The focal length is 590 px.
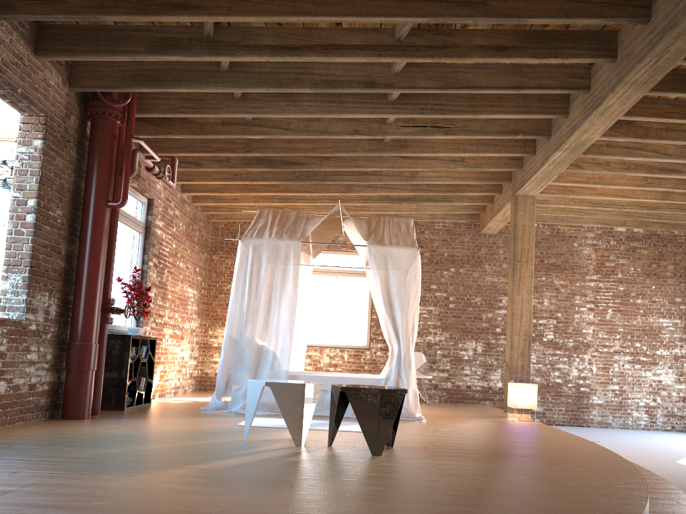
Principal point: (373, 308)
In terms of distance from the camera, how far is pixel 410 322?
726cm

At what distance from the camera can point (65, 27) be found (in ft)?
16.3

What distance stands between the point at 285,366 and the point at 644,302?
7209mm

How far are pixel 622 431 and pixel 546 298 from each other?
8.69ft

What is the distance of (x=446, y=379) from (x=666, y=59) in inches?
275

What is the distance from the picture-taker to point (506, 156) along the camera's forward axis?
798 cm

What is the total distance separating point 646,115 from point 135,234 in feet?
20.2

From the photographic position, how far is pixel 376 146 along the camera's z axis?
24.1 feet

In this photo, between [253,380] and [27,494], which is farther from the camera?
[253,380]

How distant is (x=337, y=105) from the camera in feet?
20.3

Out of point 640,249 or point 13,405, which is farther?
point 640,249

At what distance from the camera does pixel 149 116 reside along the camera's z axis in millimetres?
6173

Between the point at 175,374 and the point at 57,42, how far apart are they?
5.37 meters

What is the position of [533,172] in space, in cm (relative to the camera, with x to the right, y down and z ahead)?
(203, -171, 746)

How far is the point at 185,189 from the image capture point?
29.7ft

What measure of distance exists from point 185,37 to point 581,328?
27.5ft

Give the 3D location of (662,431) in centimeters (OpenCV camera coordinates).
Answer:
(524, 222, 1065)

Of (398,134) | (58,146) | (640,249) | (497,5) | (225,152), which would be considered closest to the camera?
(497,5)

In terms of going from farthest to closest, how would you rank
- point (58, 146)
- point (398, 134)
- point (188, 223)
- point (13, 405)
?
point (188, 223) > point (398, 134) > point (58, 146) > point (13, 405)

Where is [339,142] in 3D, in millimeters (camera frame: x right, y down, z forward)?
(-412, -2065, 7349)

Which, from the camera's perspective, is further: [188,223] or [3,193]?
[3,193]

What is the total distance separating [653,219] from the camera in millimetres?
10363

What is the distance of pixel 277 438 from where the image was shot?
499cm
